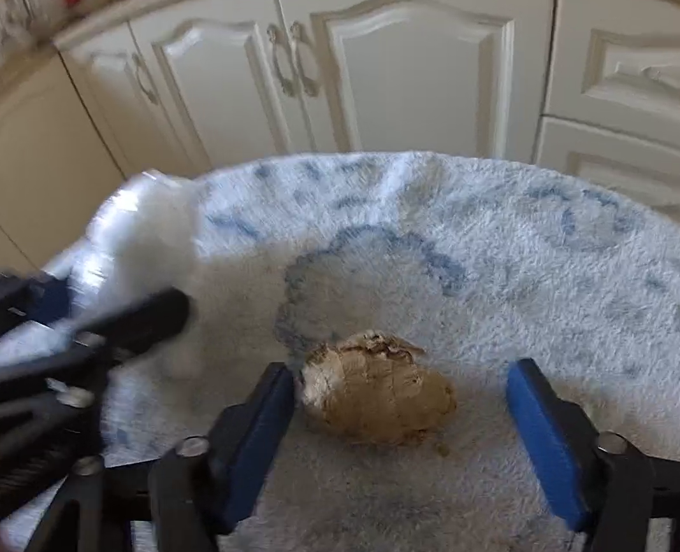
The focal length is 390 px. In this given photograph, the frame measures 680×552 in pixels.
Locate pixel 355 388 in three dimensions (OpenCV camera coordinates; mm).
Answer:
(4, 30, 103)

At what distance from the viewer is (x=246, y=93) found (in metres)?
0.678

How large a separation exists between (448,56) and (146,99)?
718mm

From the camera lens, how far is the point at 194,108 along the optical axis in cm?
76.8

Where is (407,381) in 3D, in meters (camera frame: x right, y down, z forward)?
(0.018, 0.029, 0.105)

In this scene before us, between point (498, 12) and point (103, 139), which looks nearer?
point (498, 12)

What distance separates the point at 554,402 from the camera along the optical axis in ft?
0.277

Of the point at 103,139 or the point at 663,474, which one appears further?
the point at 103,139

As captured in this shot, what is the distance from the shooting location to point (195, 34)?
59.9 centimetres

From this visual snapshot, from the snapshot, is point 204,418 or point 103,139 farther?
point 103,139

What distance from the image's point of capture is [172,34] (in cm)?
61.7

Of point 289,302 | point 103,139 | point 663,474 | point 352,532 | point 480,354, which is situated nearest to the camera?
point 663,474

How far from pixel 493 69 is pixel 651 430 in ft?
1.651

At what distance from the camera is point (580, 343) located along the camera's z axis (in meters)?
0.114

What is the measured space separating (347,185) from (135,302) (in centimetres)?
11.1

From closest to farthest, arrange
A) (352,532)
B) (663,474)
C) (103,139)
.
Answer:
(663,474)
(352,532)
(103,139)

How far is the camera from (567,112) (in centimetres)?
44.6

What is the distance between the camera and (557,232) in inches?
5.60

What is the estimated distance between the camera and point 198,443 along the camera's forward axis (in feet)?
0.260

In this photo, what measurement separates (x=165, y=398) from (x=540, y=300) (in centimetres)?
14.4

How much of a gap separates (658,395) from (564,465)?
0.064 meters

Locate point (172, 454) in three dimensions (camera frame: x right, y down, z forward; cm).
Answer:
(-3.8, 3.8, 7.5)

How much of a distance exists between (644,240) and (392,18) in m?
0.473
